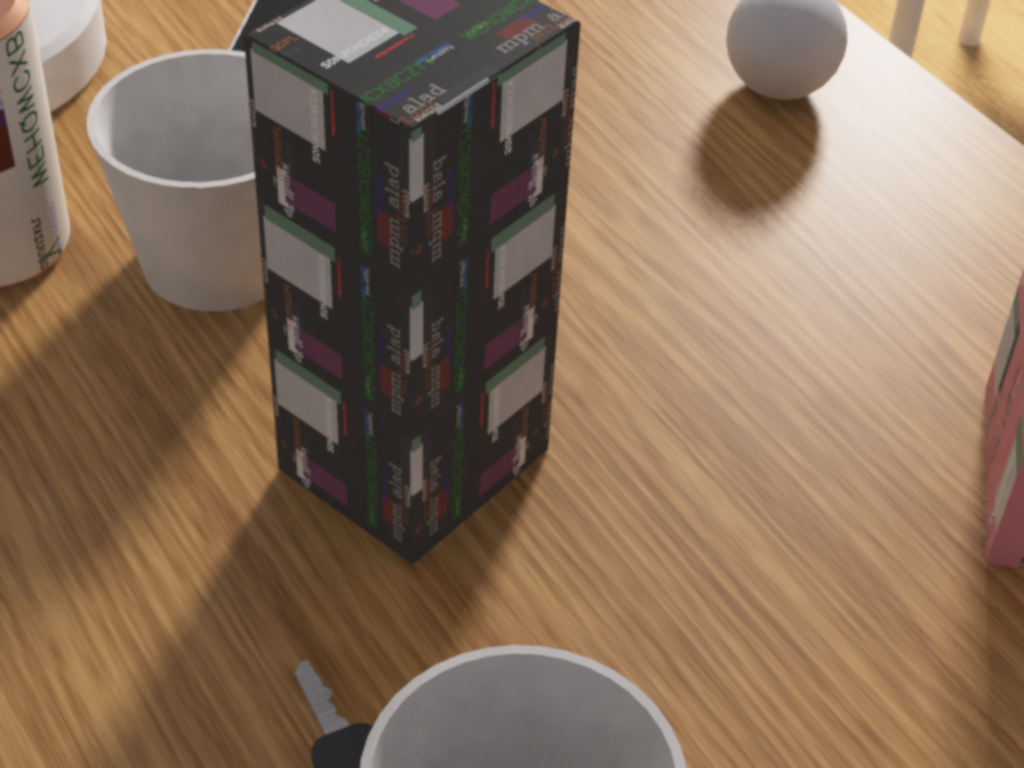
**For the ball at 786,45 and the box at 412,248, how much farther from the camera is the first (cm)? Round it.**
~28 cm

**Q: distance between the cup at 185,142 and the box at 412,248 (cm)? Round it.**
~25 cm

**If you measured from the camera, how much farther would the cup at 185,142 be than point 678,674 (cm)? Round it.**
~14 cm

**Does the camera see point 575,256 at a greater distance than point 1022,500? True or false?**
true

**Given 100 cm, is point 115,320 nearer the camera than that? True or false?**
true

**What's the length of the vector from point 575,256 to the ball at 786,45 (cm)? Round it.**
~15 cm

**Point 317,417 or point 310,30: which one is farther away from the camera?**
point 317,417

